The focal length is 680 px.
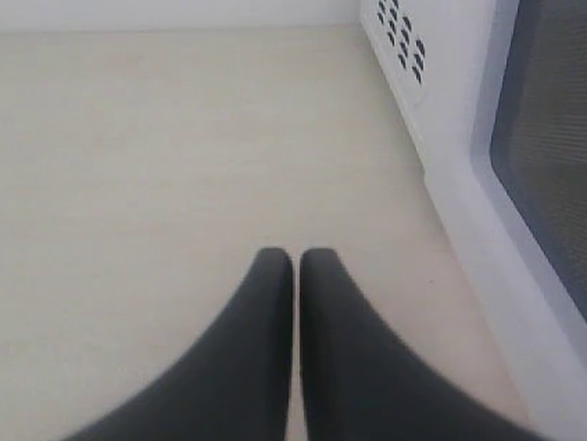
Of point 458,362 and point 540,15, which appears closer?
point 540,15

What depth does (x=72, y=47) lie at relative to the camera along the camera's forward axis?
2.042 feet

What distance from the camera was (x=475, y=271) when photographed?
375 mm

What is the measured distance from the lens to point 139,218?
0.430m

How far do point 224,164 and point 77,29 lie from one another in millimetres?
261

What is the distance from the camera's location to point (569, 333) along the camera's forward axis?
273mm

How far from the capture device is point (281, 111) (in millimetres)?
536

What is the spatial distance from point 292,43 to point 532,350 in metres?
0.411

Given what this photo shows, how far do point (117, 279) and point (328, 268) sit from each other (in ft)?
0.990

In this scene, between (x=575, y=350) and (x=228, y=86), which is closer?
(x=575, y=350)

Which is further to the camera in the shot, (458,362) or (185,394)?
(458,362)

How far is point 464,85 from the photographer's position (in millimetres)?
361

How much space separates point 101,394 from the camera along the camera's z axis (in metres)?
0.330

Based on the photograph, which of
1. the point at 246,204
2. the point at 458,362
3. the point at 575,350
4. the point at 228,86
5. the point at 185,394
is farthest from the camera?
the point at 228,86

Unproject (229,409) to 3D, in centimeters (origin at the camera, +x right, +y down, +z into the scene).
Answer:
(-0.6, 1.8, 6.8)

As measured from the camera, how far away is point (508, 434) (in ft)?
0.206

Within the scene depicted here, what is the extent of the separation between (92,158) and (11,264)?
0.109m

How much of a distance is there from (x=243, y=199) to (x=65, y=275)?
0.118 metres

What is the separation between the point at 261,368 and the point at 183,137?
44.0 cm

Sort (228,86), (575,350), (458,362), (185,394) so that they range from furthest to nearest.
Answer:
(228,86)
(458,362)
(575,350)
(185,394)

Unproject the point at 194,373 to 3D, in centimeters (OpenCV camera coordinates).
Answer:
(-1.1, 1.7, 7.7)

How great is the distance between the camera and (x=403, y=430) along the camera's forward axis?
2.50 inches

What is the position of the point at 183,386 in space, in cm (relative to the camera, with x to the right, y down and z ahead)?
(-1.1, 1.7, 7.4)
